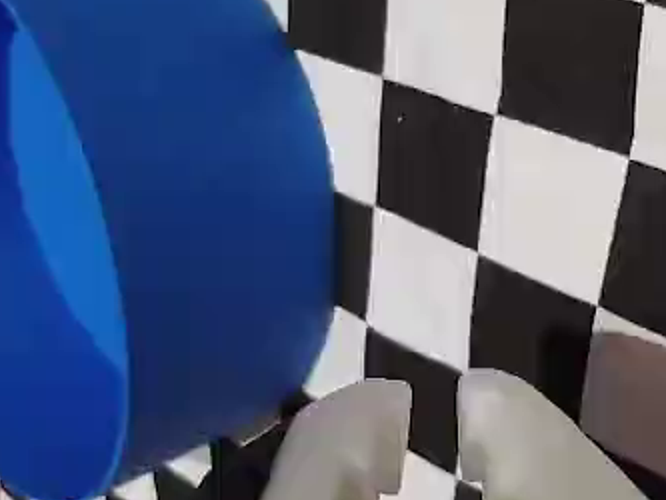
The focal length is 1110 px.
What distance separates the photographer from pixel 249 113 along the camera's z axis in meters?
0.156

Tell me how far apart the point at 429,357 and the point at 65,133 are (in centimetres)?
9.8

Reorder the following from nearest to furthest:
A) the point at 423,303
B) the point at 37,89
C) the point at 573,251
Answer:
the point at 573,251
the point at 423,303
the point at 37,89

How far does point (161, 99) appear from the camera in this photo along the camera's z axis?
0.146 meters

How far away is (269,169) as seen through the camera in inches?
6.20

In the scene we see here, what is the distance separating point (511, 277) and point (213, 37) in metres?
0.055

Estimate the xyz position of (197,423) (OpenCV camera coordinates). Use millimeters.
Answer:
(-21, 27, 166)

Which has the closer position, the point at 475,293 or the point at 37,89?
the point at 475,293

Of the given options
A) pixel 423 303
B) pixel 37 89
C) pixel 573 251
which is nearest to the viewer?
pixel 573 251

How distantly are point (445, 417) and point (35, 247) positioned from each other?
0.115 meters

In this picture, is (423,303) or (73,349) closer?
(423,303)

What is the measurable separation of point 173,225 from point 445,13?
46 millimetres

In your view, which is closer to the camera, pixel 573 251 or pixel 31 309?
pixel 573 251

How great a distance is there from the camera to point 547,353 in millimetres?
148

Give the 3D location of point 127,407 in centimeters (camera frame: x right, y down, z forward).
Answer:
(-2.9, 2.2, 15.0)

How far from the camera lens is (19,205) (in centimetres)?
23.9

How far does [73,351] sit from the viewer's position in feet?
0.757

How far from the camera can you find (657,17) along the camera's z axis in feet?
0.396

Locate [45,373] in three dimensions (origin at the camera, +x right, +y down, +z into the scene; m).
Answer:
(-0.061, 0.026, 0.224)

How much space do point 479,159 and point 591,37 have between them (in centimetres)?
2.6

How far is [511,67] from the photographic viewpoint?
0.453ft

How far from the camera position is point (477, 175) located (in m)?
0.147
